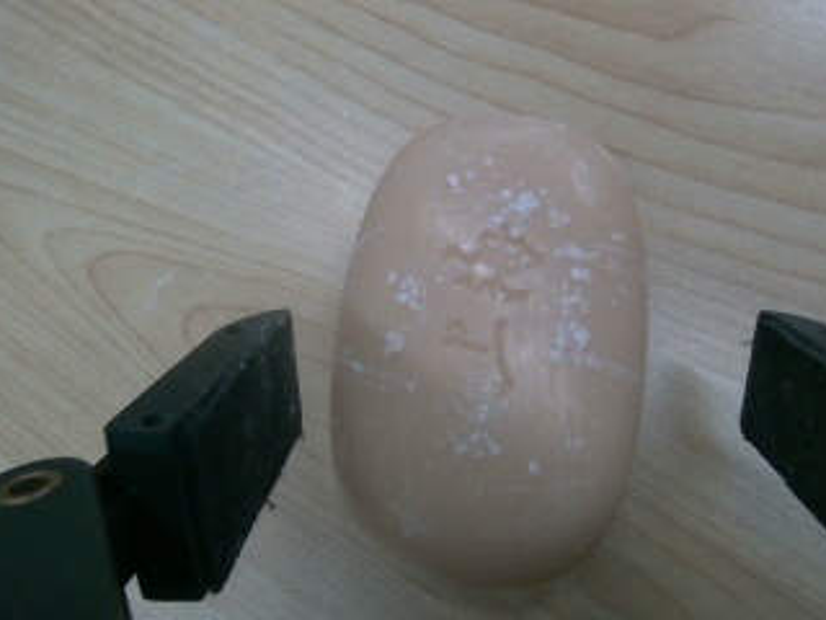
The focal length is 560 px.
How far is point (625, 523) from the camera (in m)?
0.110
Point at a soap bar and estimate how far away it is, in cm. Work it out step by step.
Location: (486, 350)
Opposite edges: (477, 582), (502, 118)
Apparent size = sqrt((502 - 477)**2 + (582 - 118)**2) = 465 px
Actual size ~ 8.5 cm
Depth = focal length * actual size / apparent size = 560 * 8.5 / 465 = 10.2 cm
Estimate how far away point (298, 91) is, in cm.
14.5
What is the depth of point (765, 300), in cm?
12.0
